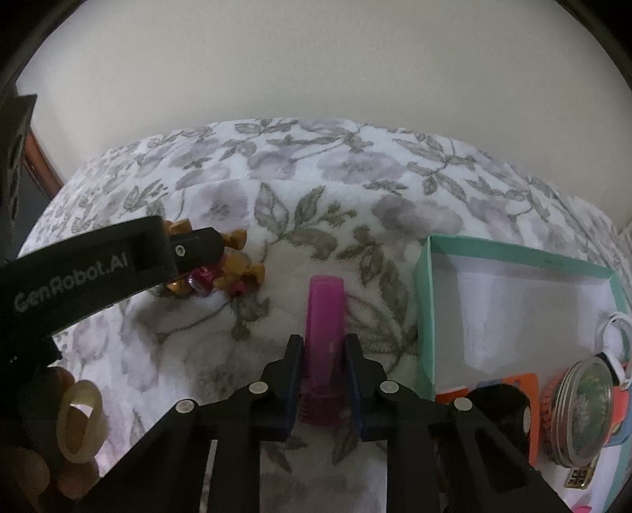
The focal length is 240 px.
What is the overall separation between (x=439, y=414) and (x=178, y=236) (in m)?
0.124

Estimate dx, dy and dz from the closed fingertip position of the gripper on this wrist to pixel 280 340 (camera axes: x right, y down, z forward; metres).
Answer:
(-0.023, -0.002, 0.000)

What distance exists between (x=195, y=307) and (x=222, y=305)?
0.020 m

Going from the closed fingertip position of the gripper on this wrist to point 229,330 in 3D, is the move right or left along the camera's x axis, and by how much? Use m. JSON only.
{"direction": "left", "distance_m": 0.055}

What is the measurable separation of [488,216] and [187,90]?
0.459 m

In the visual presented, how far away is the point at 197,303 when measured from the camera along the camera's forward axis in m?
0.145

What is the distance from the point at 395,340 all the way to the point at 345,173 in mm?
146

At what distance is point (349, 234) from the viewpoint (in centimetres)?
16.2

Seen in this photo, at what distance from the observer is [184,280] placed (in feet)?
0.446

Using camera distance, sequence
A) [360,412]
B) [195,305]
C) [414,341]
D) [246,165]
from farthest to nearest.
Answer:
[246,165], [195,305], [414,341], [360,412]

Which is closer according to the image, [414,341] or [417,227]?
[414,341]

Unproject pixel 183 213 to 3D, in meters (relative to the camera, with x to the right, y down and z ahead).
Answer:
(-0.123, -0.058, 0.188)

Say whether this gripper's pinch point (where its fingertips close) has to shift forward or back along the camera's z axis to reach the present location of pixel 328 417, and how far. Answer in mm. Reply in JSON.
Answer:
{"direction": "back", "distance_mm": 25}

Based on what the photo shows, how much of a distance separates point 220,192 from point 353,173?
11.6 cm

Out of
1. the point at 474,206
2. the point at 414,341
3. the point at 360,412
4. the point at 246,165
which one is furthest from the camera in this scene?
the point at 246,165

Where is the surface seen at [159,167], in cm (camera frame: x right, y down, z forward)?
(-21.6, -15.0, 25.0)

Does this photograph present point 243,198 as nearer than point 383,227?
No

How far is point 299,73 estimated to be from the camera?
22.9cm

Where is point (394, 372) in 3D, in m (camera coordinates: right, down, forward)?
(0.039, 0.049, 0.116)

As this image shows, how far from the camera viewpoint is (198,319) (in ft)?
0.455

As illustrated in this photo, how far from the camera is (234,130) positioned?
27.0 centimetres

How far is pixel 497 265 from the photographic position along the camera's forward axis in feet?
0.426

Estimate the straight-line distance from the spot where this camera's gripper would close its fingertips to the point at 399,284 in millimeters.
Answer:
58

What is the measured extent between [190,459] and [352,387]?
61 millimetres

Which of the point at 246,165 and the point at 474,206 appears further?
the point at 246,165

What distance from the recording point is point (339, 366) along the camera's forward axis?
110mm

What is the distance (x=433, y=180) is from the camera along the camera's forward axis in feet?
0.620
